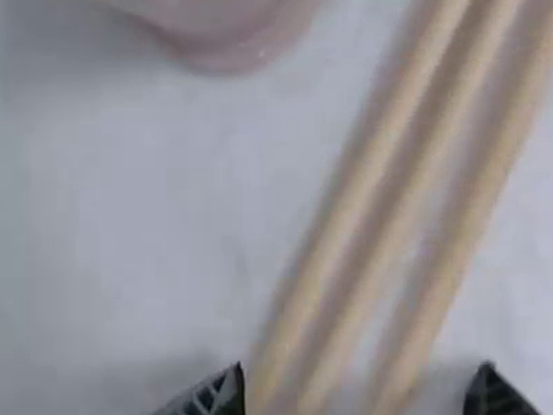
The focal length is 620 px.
When you look at this picture and think about how far things are from the camera, which would you say is nearer, pixel 103,385 or pixel 444,119?
pixel 444,119
How far is pixel 298,247 from where the picture was taken, in millimetres?
approx. 136 millimeters
how far away is pixel 58,86 from pixel 444,119
Measure in millimetres.
approx. 84 millimeters
From the camera, how far is pixel 172,389, in millimetres?
approx. 145 millimeters
Tell me the distance between the camera and pixel 58,86. Measure in millimetres.
approx. 140 millimeters
Compute the depth of pixel 378,314 in camera coordinates. Measure in millimetres.
approx. 134 millimeters
How far is pixel 378,314 from pixel 172,389, in millimetres?
approx. 53 millimeters
